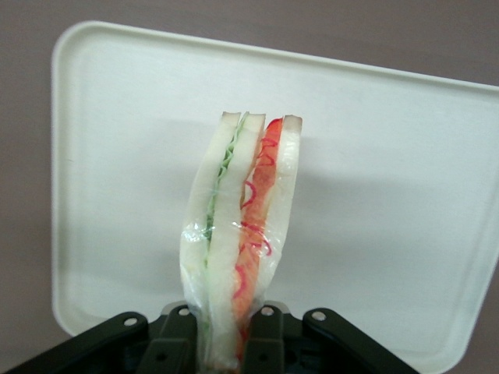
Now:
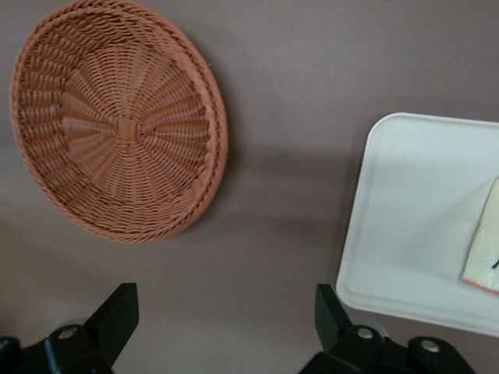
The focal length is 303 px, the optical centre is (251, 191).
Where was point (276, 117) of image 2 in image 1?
out of view
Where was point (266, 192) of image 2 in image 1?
out of view
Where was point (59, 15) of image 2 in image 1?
out of view
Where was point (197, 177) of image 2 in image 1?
out of view
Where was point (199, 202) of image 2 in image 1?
out of view
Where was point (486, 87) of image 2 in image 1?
out of view
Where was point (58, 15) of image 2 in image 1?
out of view
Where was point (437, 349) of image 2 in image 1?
on the gripper
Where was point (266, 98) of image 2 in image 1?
out of view
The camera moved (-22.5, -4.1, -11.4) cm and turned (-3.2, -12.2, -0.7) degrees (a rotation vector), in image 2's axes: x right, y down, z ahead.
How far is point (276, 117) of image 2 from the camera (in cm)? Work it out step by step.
In image 1: out of view, so can't triangulate
Depth: about 37.7 cm
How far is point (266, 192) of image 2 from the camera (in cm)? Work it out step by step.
In image 1: out of view, so can't triangulate
Depth: about 40.6 cm
